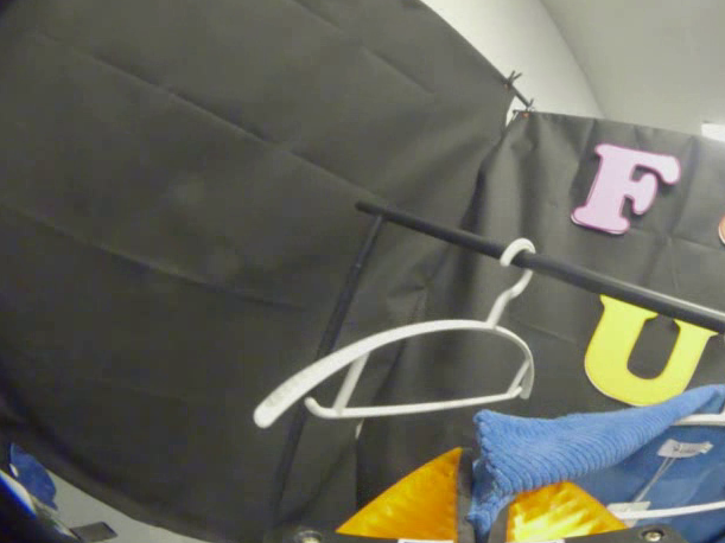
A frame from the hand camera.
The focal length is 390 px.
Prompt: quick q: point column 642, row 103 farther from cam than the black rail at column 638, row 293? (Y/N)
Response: Y

